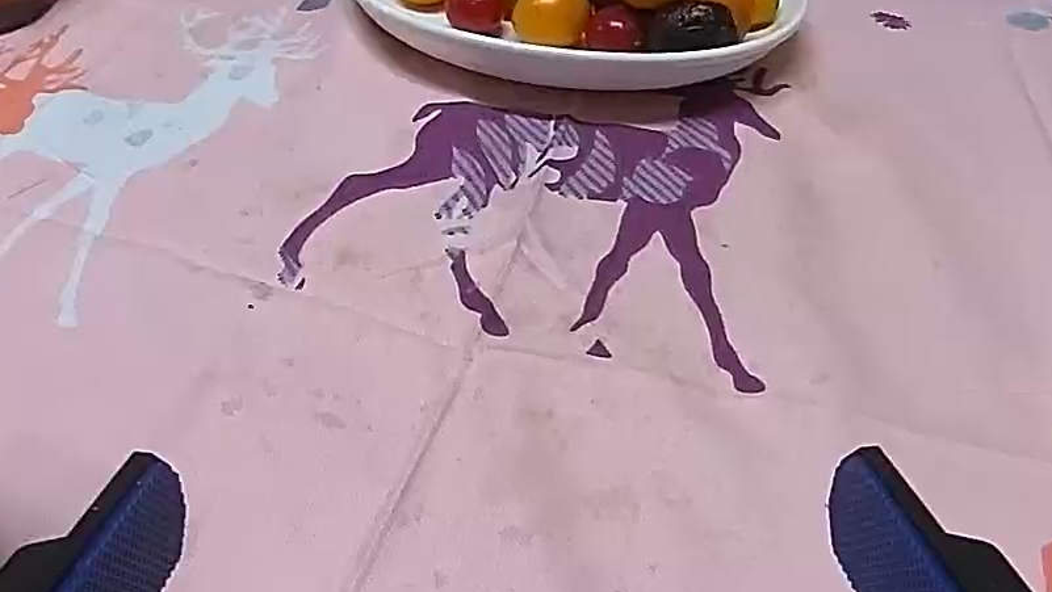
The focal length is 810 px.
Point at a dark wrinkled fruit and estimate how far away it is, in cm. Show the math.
Location: (683, 26)
Edges: (645, 29), (734, 21)
Span in the image = sqrt((734 - 645)**2 + (29 - 21)**2) = 89 px
True span ~ 4.0 cm
Depth = focal length * true span / span in the image = 810 * 4.0 / 89 = 36.4 cm
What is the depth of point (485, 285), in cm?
27.7
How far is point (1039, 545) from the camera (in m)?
0.190
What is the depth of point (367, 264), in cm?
28.4
